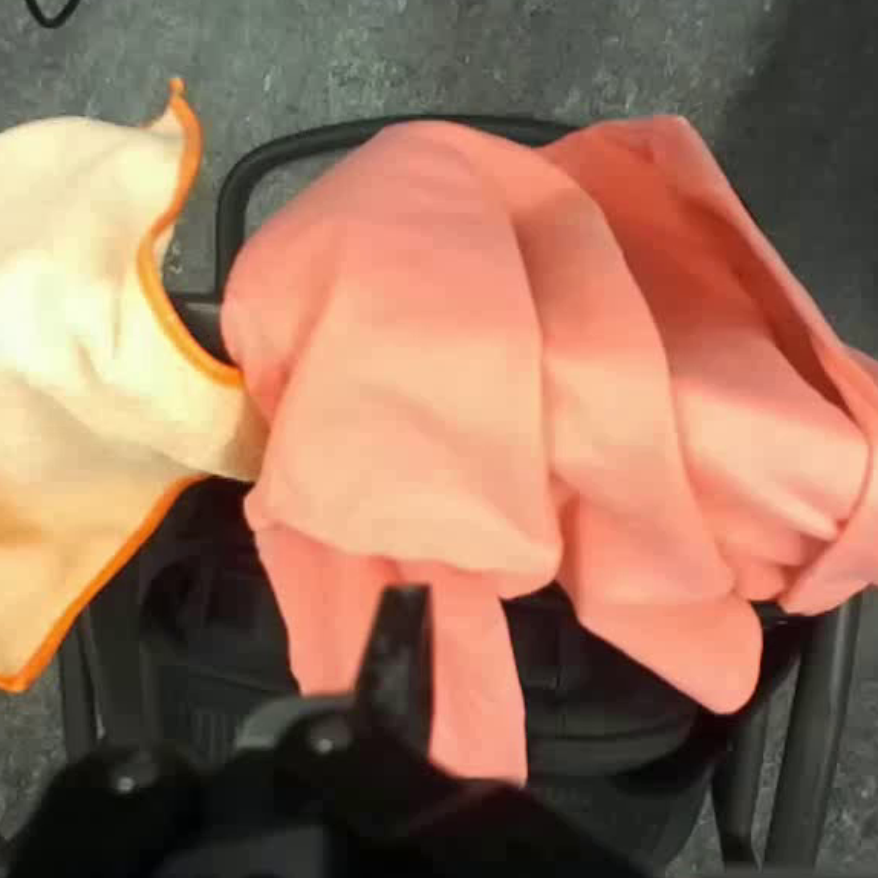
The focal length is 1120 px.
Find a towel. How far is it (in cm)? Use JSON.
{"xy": [571, 403], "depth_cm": 30.3}
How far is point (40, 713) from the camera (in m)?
1.543
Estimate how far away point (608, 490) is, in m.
0.324
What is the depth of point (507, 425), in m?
0.302
